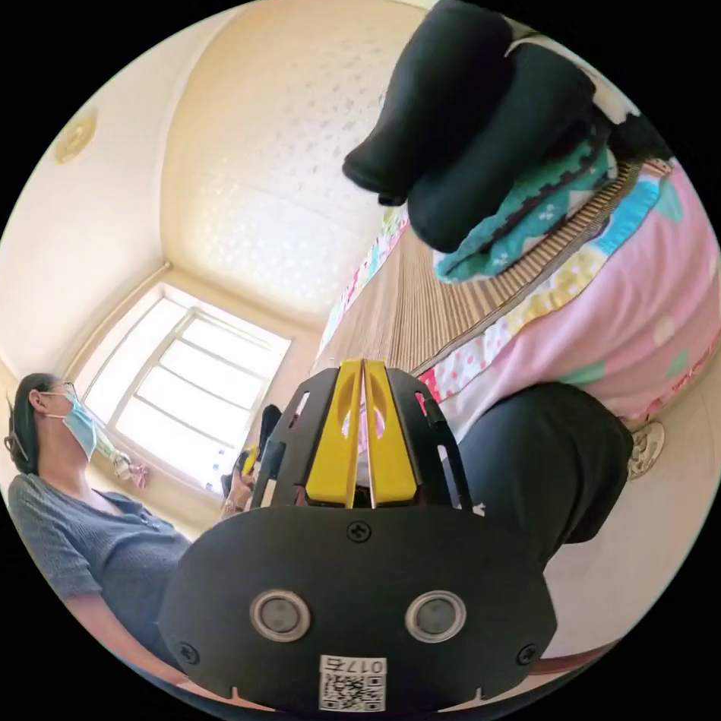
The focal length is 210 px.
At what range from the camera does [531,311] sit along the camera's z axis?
141 mm

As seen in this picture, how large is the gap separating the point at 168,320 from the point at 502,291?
97.60 inches

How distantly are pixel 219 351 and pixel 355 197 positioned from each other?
168.6 cm

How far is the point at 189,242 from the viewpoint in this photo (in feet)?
4.69

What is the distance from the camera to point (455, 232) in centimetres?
13.3

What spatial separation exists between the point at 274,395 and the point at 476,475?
5.305 feet

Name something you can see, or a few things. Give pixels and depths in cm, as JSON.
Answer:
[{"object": "teal cloth", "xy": [526, 223], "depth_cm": 14.5}]

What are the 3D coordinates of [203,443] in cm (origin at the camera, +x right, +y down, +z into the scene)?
(-118.2, 61.7, 128.1)

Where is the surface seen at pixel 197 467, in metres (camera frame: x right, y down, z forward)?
(-1.190, 0.775, 1.170)

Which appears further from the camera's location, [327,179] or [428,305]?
[327,179]

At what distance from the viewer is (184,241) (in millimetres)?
1418

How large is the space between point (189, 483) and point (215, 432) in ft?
1.46

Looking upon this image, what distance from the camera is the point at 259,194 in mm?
1160

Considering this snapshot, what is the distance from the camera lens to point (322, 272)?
5.224 feet

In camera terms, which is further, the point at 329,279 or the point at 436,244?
the point at 329,279

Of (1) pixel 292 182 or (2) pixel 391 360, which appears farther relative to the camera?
(1) pixel 292 182

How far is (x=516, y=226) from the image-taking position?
0.15 metres

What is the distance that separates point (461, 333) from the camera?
0.22 meters
